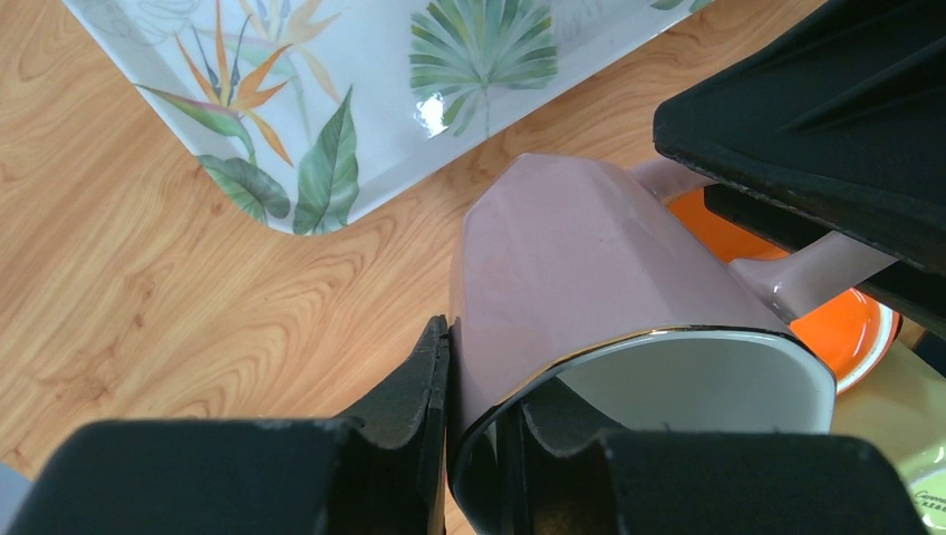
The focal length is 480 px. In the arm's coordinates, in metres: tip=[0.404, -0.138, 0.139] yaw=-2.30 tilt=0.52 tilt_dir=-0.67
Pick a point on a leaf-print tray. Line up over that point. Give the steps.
Leaf-print tray: pixel (324, 97)
Spot straight below the gripper: (486, 223)
Gap right in the image ~ -0.081 m
Gap up in the image ~ 0.064 m
Image right, in the arm's axes = (cos(yaw), sin(yaw)) = (cos(-2.30), sin(-2.30)) = (-0.666, -0.746)
Image up, in the arm's axes = (-sin(yaw), cos(yaw)) = (0.746, -0.666)
Move = gap right * image right + gap up * image up = -0.081 * (-0.666, -0.746) + 0.064 * (0.746, -0.666) = (0.102, 0.018) m
New position = tip + move = (0.404, -0.138) + (0.102, 0.018) = (0.506, -0.120) m
Length of the move = sqrt(0.102**2 + 0.018**2) = 0.104 m
Lined up to begin with (within 0.02 m)? 0.104 >= 0.02, so no
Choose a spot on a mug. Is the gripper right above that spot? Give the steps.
Mug: pixel (599, 303)
Spot straight below the gripper: (486, 223)
Gap right in the image ~ 0.025 m
Gap up in the image ~ 0.032 m (as if seen from straight overhead; perspective puts the point's pixel below the landing spot)
Image right, in the arm's axes = (cos(yaw), sin(yaw)) = (cos(-2.30), sin(-2.30)) = (-0.666, -0.746)
Image up, in the arm's axes = (-sin(yaw), cos(yaw)) = (0.746, -0.666)
Move = gap right * image right + gap up * image up = 0.025 * (-0.666, -0.746) + 0.032 * (0.746, -0.666) = (0.007, -0.040) m
New position = tip + move = (0.404, -0.138) + (0.007, -0.040) = (0.411, -0.178) m
Length of the move = sqrt(0.007**2 + (-0.040)**2) = 0.041 m
Lined up (within 0.02 m)? 0.041 >= 0.02, so no
